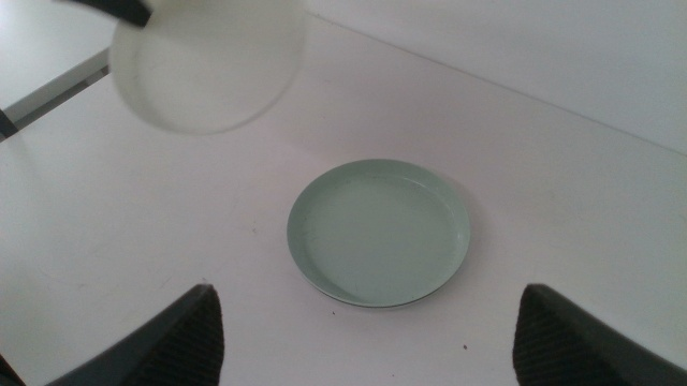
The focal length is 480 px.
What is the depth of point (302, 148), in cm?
60.0
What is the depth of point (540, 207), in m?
0.523
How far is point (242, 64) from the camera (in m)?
0.464
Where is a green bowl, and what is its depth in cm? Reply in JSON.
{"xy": [378, 233], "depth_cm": 51.5}
